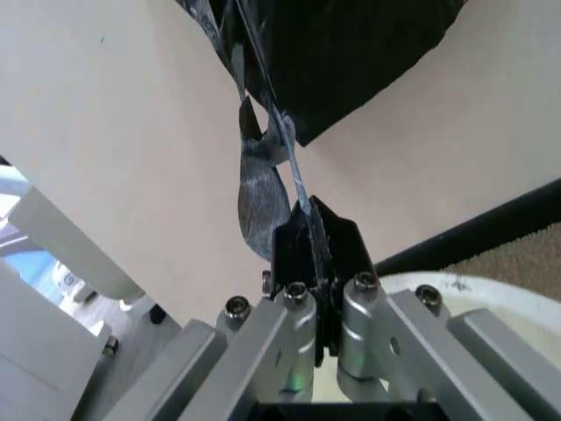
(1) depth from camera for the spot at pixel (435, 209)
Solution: ~0.396 m.
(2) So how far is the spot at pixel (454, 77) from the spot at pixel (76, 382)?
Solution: ~1.294 m.
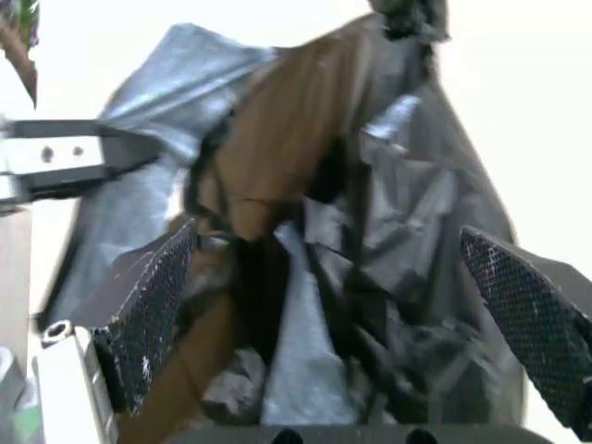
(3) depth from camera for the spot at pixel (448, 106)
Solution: ~0.281 m.
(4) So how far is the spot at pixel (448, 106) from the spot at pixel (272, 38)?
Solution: ~0.200 m.
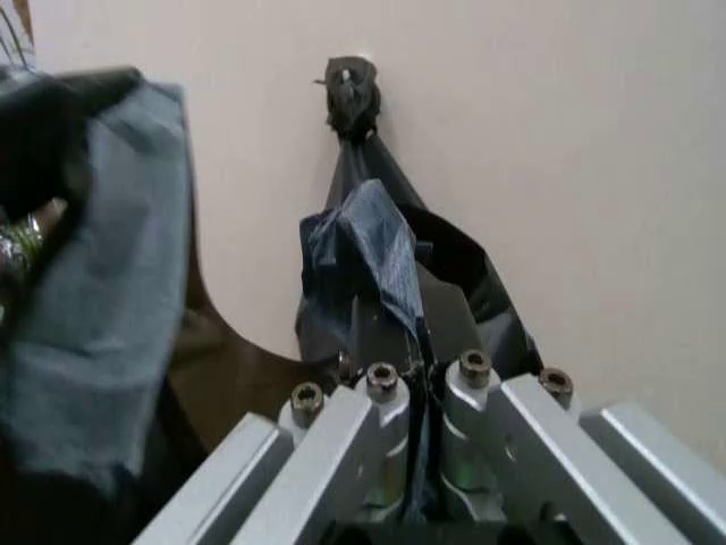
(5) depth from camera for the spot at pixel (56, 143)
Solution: ~0.115 m.
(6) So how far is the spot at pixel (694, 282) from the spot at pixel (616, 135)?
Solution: ~0.129 m.
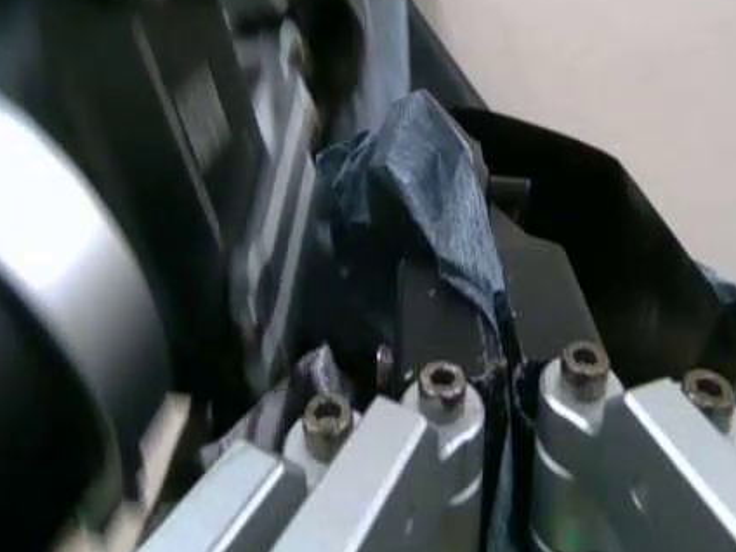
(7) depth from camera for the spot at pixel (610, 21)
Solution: ~0.388 m.
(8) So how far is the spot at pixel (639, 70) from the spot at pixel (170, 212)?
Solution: ~0.369 m.
